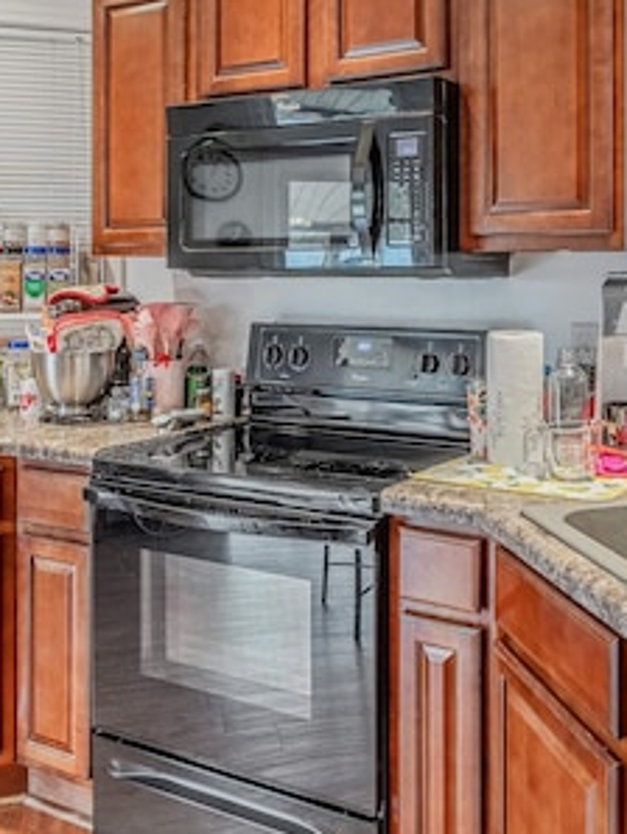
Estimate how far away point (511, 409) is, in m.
1.990
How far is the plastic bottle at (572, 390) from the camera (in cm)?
203.3
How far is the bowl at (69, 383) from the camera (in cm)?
251.6
